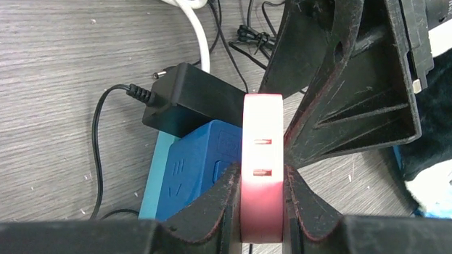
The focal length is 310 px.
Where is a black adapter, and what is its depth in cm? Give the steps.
Pixel: (196, 99)
Edge pixels: (186, 134), (208, 73)
Size in pixels = √((208 - 186)² + (134 - 73)²) = 65 px
True size ≈ 4.1 cm
Depth = focal length × true size / size in pixels = 310 × 4.1 / 65 = 19.6 cm
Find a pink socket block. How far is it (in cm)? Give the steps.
Pixel: (263, 111)
Edge pixels: (261, 93), (261, 242)
Size in pixels = 242 - 93 = 149 px
True size ≈ 6.0 cm
Depth = focal length × true size / size in pixels = 310 × 6.0 / 149 = 12.5 cm
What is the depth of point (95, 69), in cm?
22.3
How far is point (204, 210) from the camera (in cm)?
8.9
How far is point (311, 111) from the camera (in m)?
0.159
